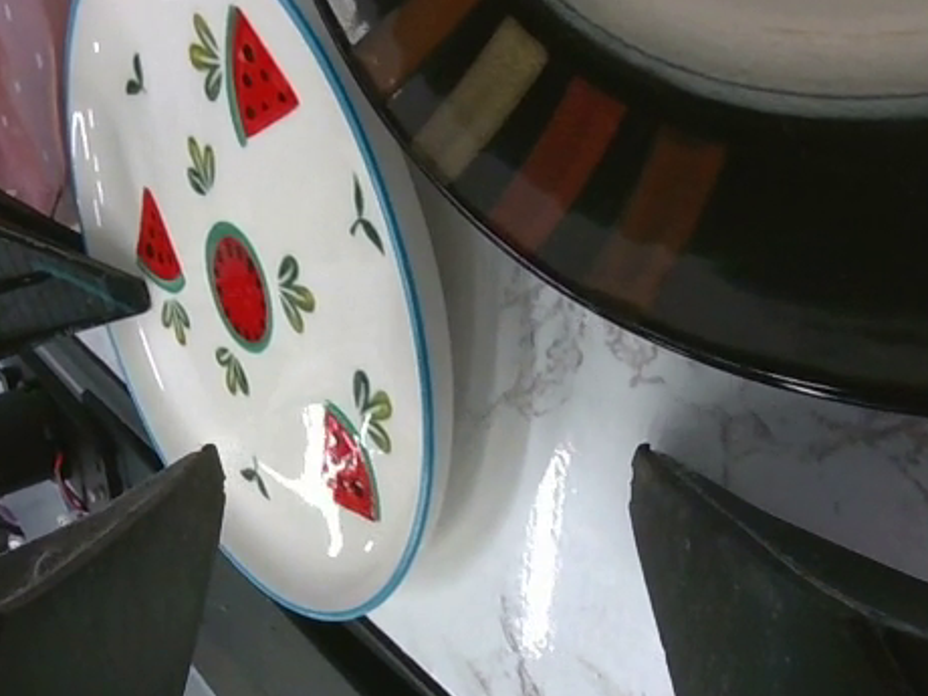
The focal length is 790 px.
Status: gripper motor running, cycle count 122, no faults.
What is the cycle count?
122 cycles
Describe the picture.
A close-up from a gripper shows an oval white dish painted with fruit next to a dark-rimmed dish with coloured stripes, on a pale marbled surface.
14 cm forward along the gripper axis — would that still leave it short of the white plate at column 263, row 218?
no
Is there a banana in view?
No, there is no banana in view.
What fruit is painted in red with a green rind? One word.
Watermelon
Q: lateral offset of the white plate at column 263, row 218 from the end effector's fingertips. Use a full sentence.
The left-right offset of the white plate at column 263, row 218 with respect to the end effector is 4.7 cm left.
